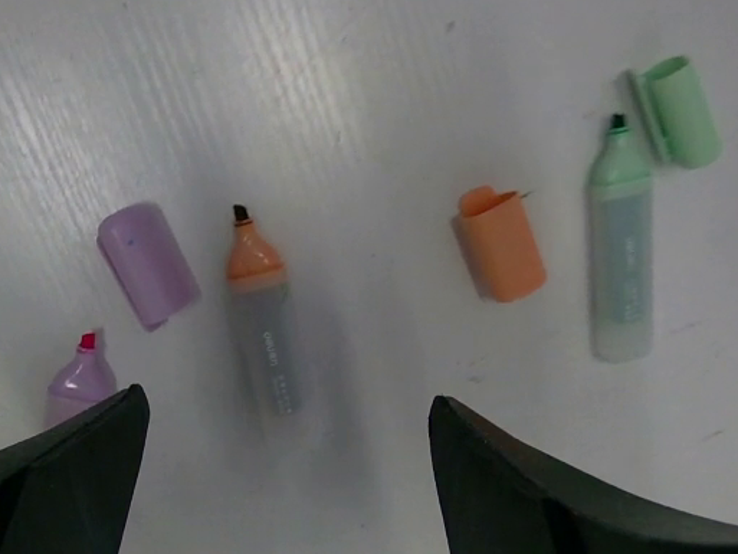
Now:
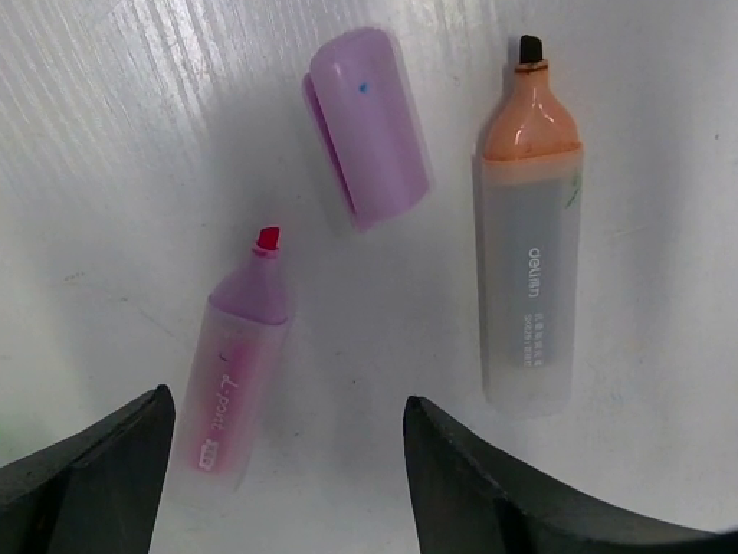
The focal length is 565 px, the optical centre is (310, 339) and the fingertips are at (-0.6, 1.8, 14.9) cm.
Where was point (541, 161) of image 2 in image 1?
[257, 277]
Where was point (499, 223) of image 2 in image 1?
[243, 318]
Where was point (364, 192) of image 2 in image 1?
[143, 306]
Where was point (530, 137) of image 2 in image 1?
[247, 264]
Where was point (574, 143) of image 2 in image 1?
[277, 264]
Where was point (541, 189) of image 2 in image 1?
[263, 293]
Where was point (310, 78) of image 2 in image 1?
[99, 239]
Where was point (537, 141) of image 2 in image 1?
[252, 266]
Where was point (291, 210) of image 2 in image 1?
[107, 319]
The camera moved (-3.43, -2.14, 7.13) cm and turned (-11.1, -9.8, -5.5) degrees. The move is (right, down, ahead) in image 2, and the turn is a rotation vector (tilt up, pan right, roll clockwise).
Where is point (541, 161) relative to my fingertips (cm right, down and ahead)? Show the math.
In image 1: (257, 277)
Lens distortion: small
Without the rotation = (257, 277) rotated by (11.1, 9.8, 5.5) degrees = (366, 162)
Disparity in x = 366 - 541 = -175 px
Pixels from centre = 366 - 310 = 56 px
Depth = (focal length * move right - pixels from centre * move ahead) / disparity = (565 * (-3.43) - 56 * 7.13) / (-175) = (-1937.95 - 399.28) / (-175) = -2337.23 / (-175) = 13.4 cm
Right of the camera = (x - centre x) * depth / focal length = (541 - 310) * 13.4 / 565 = 5.5 cm
Down from the camera = (y - centre y) * depth / focal length = (161 - 339) * 13.4 / 565 = -4.2 cm
From the fingertips = (right, down, depth) - fingertips = (5.5, -4.2, 13.4) - (-0.6, 1.8, 14.9) = (6.1, -6.0, -1.5) cm
Between the fingers? no
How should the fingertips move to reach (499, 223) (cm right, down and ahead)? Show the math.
In image 1: (243, 318)
Lens distortion: small
Without the rotation = (243, 318) rotated by (11.1, 9.8, 5.5) degrees = (347, 205)
Disparity in x = 347 - 499 = -152 px
Pixels from centre = 347 - 310 = 37 px
Depth = (focal length * move right - pixels from centre * move ahead) / disparity = (565 * (-3.43) - 37 * 7.13) / (-152) = (-1937.95 - 263.81) / (-152) = -2201.76 / (-152) = 14.5 cm
Right of the camera = (x - centre x) * depth / focal length = (499 - 310) * 14.5 / 565 = 4.9 cm
Down from the camera = (y - centre y) * depth / focal length = (223 - 339) * 14.5 / 565 = -3.0 cm
From the fingertips = (right, down, depth) - fingertips = (4.9, -3.0, 14.5) - (-0.6, 1.8, 14.9) = (5.5, -4.8, -0.4) cm
Between the fingers? no
